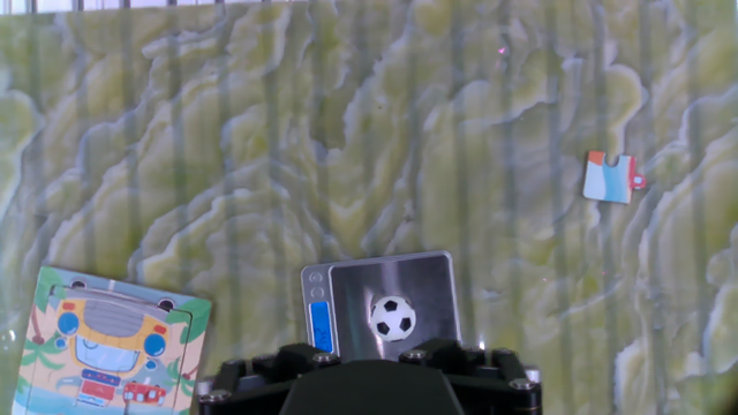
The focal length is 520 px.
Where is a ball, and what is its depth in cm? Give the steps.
Pixel: (393, 312)
Edges: (370, 319), (415, 319)
Size in pixels = 415 - 370 = 45 px
Actual size: about 3.7 cm
Distance = focal length * actual size / size in pixels = 520 * 3.7 / 45 = 42.8 cm
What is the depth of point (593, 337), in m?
0.446
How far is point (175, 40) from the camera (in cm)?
44.2
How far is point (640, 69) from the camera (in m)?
0.443
